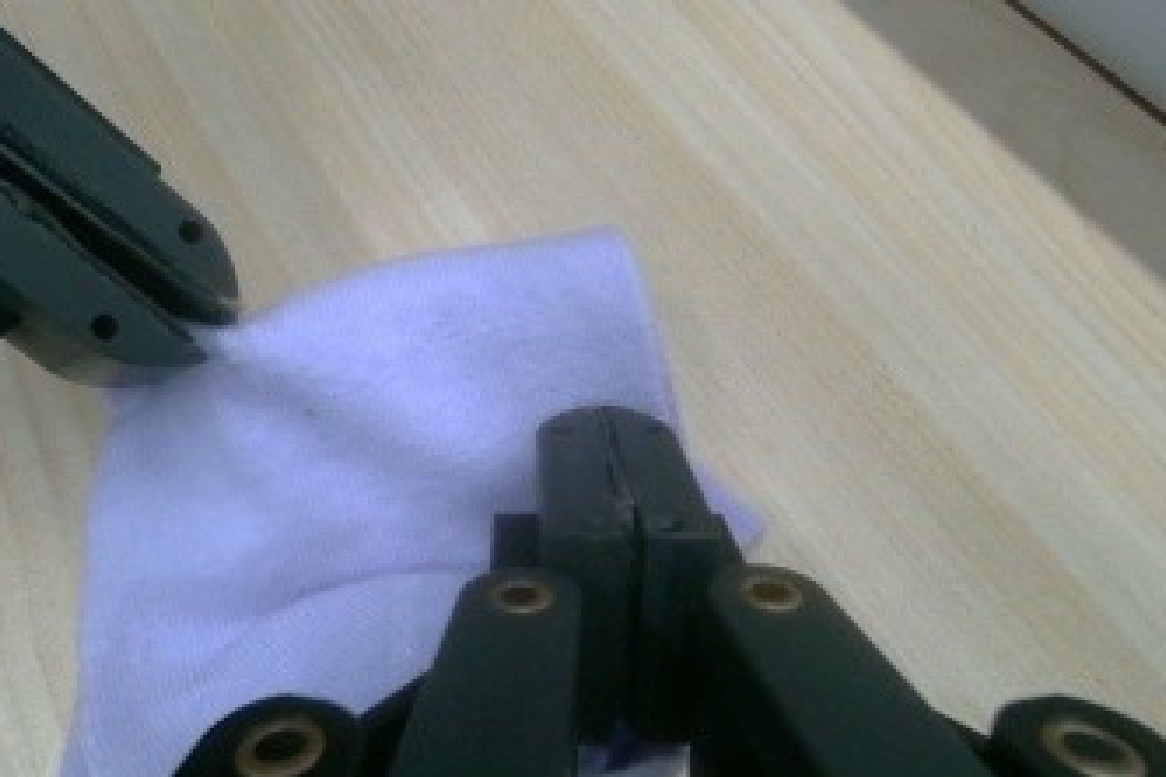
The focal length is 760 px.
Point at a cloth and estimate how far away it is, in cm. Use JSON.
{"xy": [313, 463], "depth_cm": 10.0}
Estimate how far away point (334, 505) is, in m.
0.098
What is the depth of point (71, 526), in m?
0.121
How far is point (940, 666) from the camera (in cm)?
11.3
